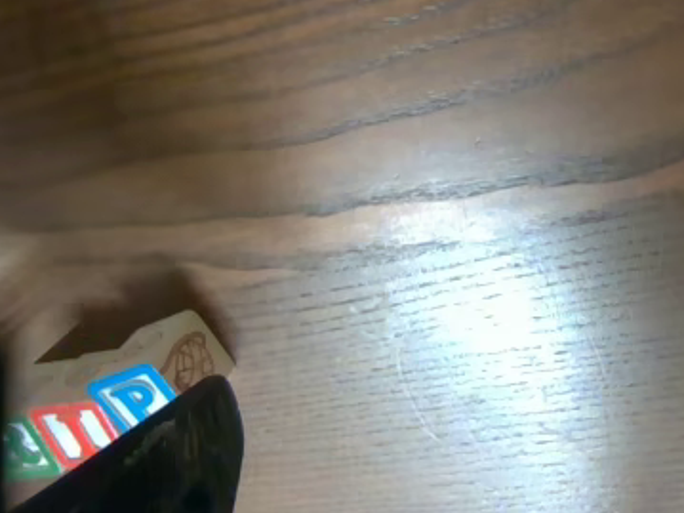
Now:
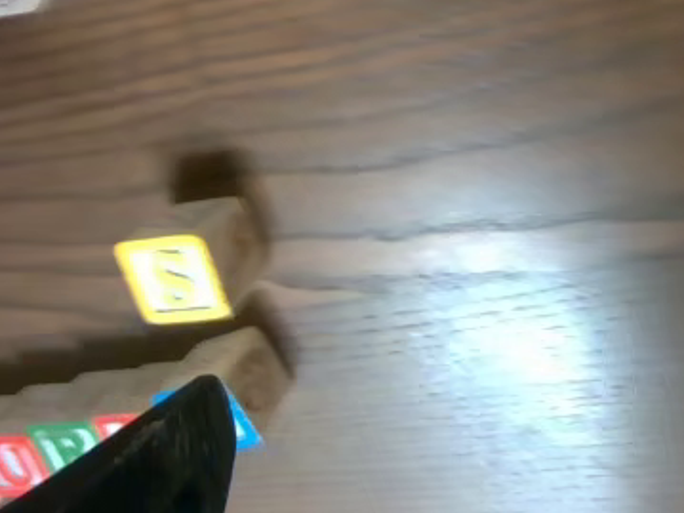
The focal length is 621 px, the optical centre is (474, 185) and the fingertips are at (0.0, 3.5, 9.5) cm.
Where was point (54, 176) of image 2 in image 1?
out of view
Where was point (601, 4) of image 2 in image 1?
out of view
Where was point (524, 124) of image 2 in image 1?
[447, 91]
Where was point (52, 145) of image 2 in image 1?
out of view
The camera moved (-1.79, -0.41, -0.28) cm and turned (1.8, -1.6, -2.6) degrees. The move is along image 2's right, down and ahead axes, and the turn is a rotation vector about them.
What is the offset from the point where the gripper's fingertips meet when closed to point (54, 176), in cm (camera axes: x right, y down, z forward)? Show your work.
Same point in image 1: out of view, so can't triangulate
Depth by eye ~ 22.1 cm
Right of the camera ~ -15.1 cm
Down from the camera ~ -0.3 cm
Offset = (right, down, depth) - fingertips = (-15.1, -0.3, 22.1) - (0.0, 3.5, 9.5) = (-15.1, -3.8, 12.6) cm
Between the fingers? no
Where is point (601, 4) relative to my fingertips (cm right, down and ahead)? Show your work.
Same point in image 1: out of view, so can't triangulate
Depth by eye ~ 17.4 cm
Right of the camera = (x - centre x) * depth / focal length = (601 - 474) * 17.4 / 621 = 3.6 cm
Down from the camera = (y - centre y) * depth / focal length = (4 - 185) * 17.4 / 621 = -5.1 cm
Offset = (right, down, depth) - fingertips = (3.6, -5.1, 17.4) - (0.0, 3.5, 9.5) = (3.6, -8.6, 7.9) cm
Between the fingers? no
